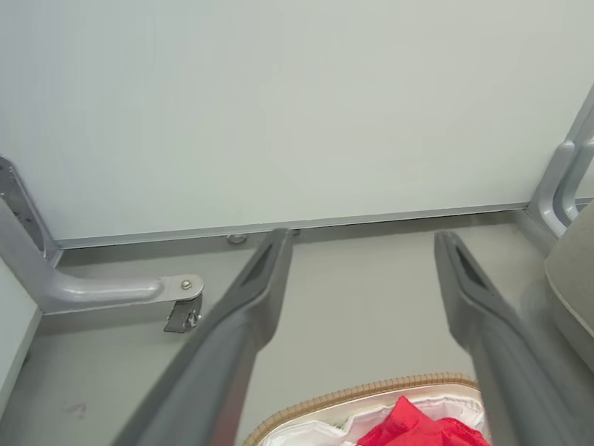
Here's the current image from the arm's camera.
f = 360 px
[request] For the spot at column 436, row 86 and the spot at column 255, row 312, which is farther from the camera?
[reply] spot at column 436, row 86
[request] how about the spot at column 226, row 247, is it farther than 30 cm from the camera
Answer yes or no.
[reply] yes
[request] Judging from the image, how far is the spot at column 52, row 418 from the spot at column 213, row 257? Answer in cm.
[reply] 33
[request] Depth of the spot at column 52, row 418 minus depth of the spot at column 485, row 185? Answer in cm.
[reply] -19
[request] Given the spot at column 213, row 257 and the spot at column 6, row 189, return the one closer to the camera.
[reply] spot at column 6, row 189
